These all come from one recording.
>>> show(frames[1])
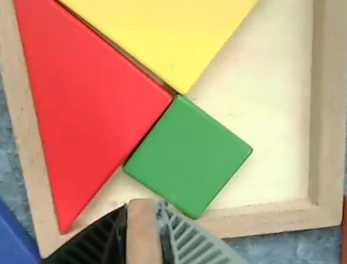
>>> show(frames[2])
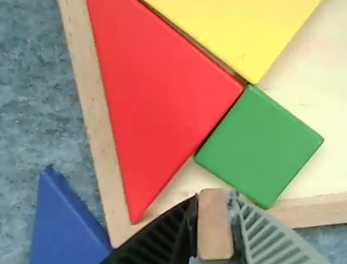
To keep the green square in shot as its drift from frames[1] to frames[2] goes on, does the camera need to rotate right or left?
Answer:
right
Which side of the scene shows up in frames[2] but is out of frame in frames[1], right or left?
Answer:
left
